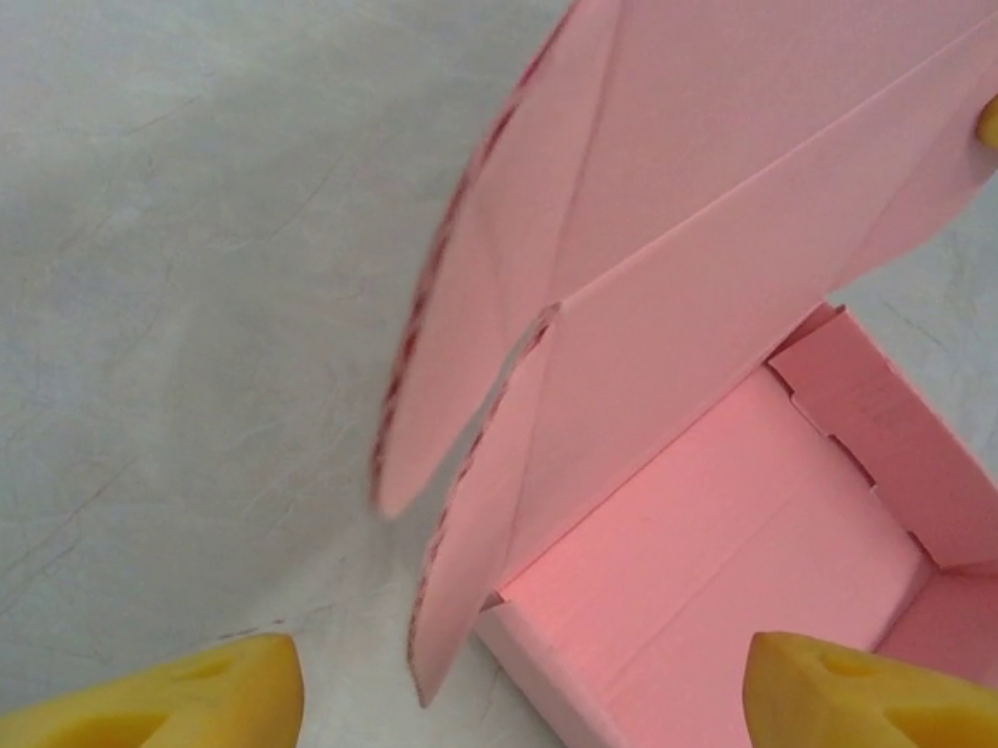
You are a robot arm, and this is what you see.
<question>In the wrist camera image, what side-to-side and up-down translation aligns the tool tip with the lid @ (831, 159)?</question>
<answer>right: 0.060 m, up: 0.060 m</answer>
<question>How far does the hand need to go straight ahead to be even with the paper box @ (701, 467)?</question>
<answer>approx. 0.138 m</answer>
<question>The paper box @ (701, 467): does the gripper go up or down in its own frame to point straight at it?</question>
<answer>down</answer>
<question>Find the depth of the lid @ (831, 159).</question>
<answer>approx. 0.129 m</answer>
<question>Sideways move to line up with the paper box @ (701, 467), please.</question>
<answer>right: 0.064 m</answer>
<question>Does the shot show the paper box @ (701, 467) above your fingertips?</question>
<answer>yes</answer>
